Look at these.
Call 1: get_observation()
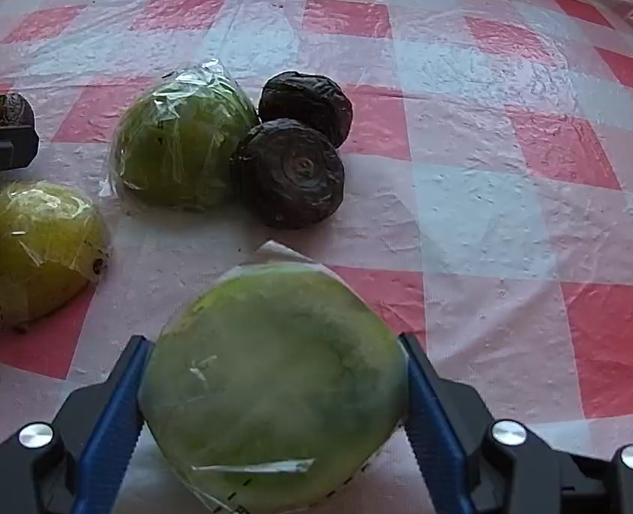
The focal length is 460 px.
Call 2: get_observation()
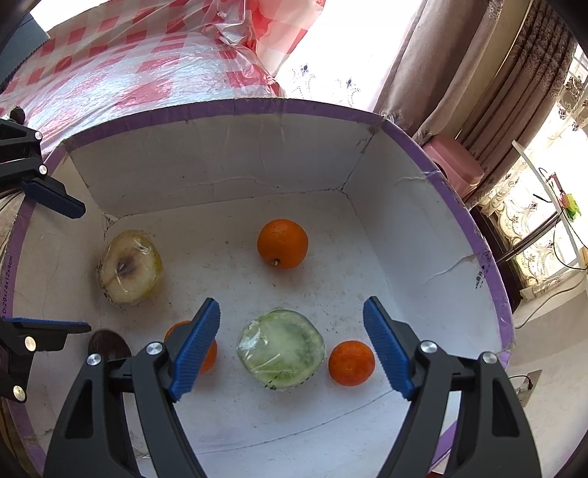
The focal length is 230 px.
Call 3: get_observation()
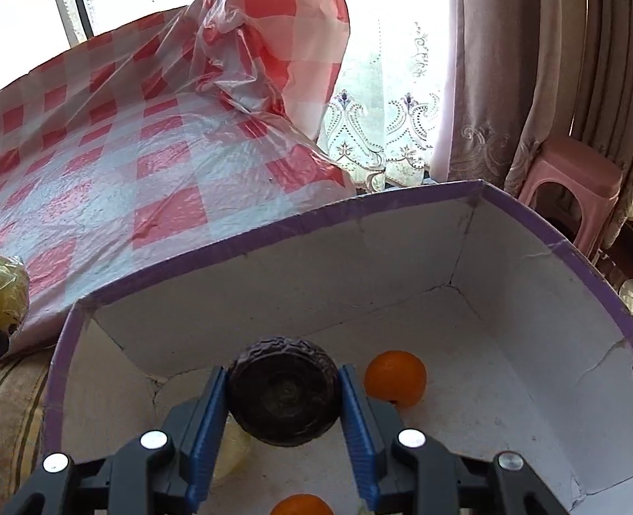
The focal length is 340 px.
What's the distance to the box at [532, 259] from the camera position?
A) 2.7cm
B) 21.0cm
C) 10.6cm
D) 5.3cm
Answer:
B)
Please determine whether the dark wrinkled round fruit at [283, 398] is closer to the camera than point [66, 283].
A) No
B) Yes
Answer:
B)
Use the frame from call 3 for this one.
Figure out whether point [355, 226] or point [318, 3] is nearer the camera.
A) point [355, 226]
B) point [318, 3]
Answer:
A)
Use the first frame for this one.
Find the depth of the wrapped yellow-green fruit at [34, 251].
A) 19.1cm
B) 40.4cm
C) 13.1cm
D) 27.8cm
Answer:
C)
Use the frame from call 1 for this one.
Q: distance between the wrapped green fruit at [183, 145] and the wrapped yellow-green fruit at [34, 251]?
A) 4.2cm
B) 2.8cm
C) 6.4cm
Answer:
C)
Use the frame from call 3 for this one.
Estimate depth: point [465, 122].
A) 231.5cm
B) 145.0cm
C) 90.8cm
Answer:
C)
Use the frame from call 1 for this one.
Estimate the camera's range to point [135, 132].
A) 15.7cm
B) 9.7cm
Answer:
A)
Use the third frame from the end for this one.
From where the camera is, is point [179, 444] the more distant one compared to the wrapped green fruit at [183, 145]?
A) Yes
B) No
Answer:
B)
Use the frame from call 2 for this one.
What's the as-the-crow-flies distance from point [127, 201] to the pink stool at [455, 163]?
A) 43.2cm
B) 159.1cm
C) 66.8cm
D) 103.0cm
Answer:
D)
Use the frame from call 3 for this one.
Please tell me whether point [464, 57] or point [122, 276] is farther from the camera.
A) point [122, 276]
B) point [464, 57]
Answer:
B)
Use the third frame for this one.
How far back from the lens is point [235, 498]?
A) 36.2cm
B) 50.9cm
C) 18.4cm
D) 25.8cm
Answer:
C)
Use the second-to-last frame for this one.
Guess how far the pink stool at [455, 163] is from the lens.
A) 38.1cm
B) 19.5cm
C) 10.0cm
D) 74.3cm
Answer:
D)
